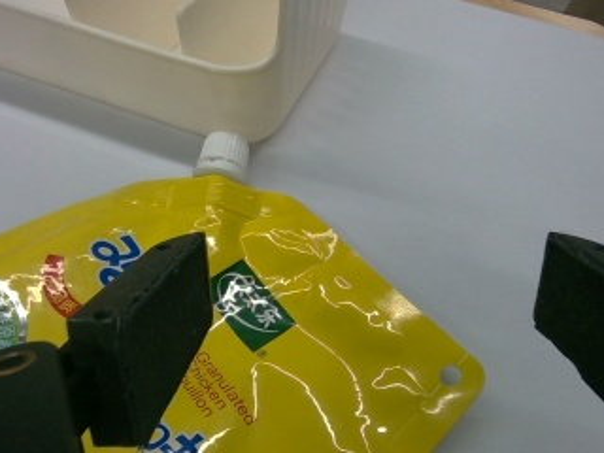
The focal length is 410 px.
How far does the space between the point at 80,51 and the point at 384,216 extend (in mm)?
146

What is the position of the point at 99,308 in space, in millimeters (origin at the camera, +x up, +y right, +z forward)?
(-13, -32, 67)

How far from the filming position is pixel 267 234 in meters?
0.16

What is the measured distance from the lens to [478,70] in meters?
0.25

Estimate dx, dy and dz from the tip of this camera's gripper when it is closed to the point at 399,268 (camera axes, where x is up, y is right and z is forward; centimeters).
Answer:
(-1.1, 2.1, 5.7)

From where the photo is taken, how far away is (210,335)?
144 mm

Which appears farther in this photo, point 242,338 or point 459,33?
point 459,33

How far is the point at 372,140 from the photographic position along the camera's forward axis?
0.21m

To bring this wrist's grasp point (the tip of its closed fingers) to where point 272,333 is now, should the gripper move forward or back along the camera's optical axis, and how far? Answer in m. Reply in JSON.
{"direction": "forward", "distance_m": 0.033}

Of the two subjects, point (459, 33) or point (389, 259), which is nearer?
point (389, 259)

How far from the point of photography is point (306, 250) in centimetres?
16.1

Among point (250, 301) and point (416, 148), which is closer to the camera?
point (250, 301)

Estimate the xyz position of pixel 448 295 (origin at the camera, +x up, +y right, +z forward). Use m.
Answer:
(-0.028, 0.060, 0.162)

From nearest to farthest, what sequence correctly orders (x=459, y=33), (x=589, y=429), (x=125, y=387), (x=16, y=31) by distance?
(x=125, y=387) → (x=589, y=429) → (x=16, y=31) → (x=459, y=33)

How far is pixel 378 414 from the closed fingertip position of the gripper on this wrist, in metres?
0.06

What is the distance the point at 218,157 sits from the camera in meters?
0.17

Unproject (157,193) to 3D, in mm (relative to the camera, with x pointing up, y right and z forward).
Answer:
(13, -57, 169)

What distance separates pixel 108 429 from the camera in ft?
0.22

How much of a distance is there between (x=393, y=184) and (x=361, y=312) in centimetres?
7.5

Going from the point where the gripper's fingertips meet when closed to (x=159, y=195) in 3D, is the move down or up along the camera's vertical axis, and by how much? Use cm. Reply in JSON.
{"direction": "up", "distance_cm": 1.9}

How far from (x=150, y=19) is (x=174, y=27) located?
0.02m

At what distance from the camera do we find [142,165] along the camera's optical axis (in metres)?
0.19

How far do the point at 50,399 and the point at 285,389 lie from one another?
0.290ft

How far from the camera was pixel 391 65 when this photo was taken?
25.1 centimetres

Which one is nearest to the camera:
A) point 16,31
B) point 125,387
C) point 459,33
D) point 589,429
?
point 125,387

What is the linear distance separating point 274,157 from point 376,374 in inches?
4.43

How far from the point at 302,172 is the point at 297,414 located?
108 millimetres
